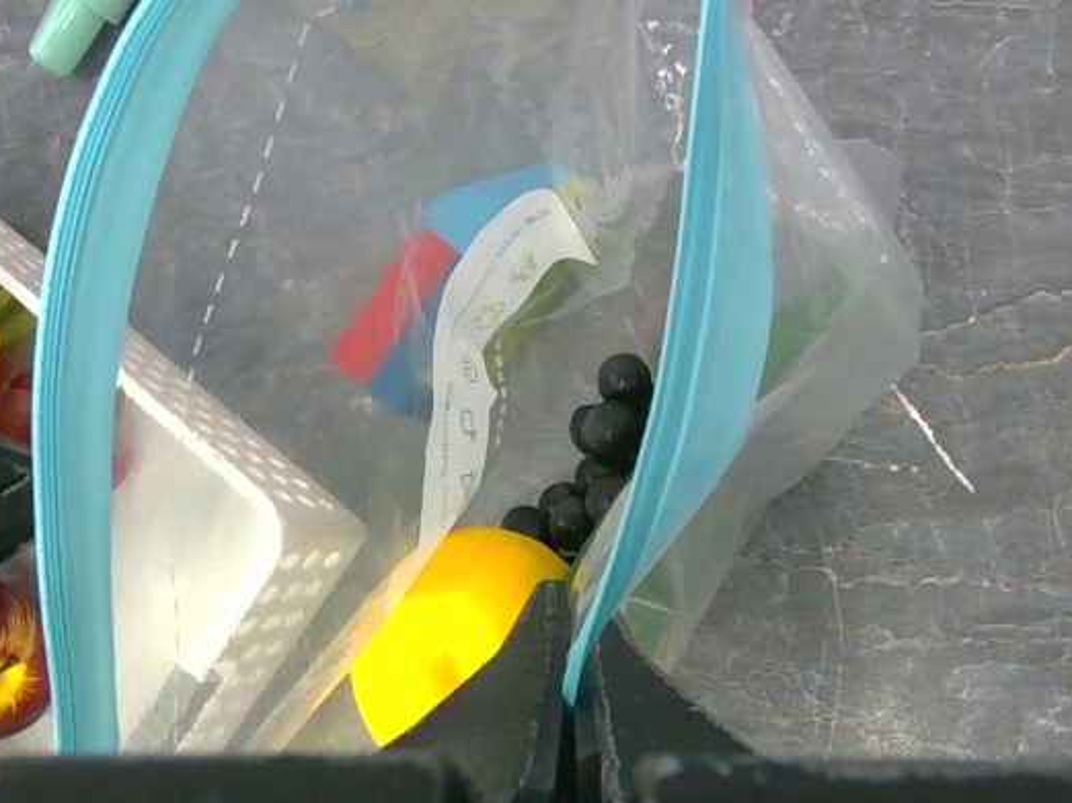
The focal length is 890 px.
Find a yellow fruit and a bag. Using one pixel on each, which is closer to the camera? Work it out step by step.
Yellow fruit: pixel (436, 641), depth ≈ 23.9 cm
Bag: pixel (430, 231), depth ≈ 37.5 cm
Compare the depths: 23.9 < 37.5
Answer: yellow fruit
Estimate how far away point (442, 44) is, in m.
0.38
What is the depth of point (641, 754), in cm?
7.9
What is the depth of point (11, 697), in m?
0.37
